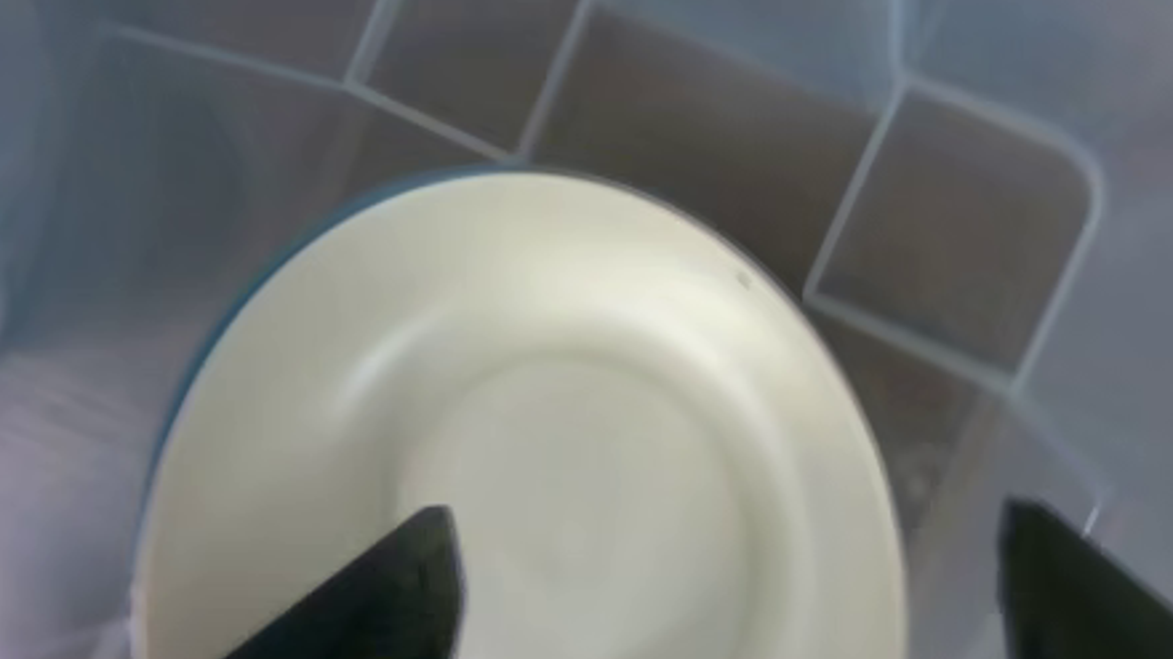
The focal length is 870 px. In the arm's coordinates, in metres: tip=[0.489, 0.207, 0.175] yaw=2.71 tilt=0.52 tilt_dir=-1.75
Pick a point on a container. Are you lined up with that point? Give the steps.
Container: pixel (1057, 78)
Where the gripper would land: (784, 411)
Gap right in the picture: about 0.075 m
Gap up in the picture: about 0.091 m
Picture right, in the arm's axes = (cos(yaw), sin(yaw)) = (cos(2.71), sin(2.71)) = (-0.908, 0.418)
Picture up, in the arm's axes = (-sin(yaw), cos(yaw)) = (-0.418, -0.908)
Move = gap right * picture right + gap up * picture up = 0.075 * (-0.908, 0.418) + 0.091 * (-0.418, -0.908) = (-0.106, -0.051) m
Target = tip + move = (0.489, 0.207) + (-0.106, -0.051) = (0.383, 0.156) m
Length of the move = sqrt((-0.106)^2 + (-0.051)^2) = 0.118 m
Lined up (within 0.02 m)? 0.118 >= 0.02, so no
